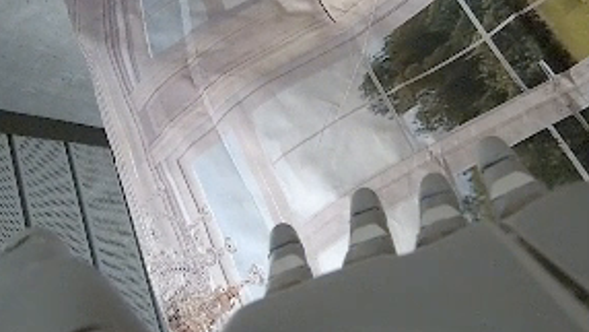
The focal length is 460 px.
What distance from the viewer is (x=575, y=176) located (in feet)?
1.459

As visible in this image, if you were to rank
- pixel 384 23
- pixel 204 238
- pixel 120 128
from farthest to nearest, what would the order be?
pixel 120 128 > pixel 204 238 > pixel 384 23

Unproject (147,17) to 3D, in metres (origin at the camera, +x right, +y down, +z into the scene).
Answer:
(-0.248, -0.231, 0.766)

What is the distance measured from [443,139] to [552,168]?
0.351 ft

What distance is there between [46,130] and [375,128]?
54.06 inches

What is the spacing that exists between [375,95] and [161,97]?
0.337m

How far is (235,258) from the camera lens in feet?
2.016

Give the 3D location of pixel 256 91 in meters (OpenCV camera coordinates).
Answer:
(-0.051, -0.092, 0.609)

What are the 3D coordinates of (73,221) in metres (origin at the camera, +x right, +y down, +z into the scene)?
(-0.702, 0.160, 1.464)

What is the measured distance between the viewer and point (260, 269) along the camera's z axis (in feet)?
1.942

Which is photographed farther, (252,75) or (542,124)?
(252,75)

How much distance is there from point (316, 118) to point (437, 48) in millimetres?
163

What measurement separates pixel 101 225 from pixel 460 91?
134.6 cm

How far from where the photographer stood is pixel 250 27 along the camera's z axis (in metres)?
0.663

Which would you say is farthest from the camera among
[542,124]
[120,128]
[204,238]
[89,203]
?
[89,203]

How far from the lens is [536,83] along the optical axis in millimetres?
483

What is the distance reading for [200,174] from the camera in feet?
2.124

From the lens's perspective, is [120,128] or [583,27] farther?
[120,128]

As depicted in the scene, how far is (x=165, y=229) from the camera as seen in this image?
68.9 cm

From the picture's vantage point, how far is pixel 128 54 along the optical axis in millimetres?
751

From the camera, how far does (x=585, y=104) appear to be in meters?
0.462
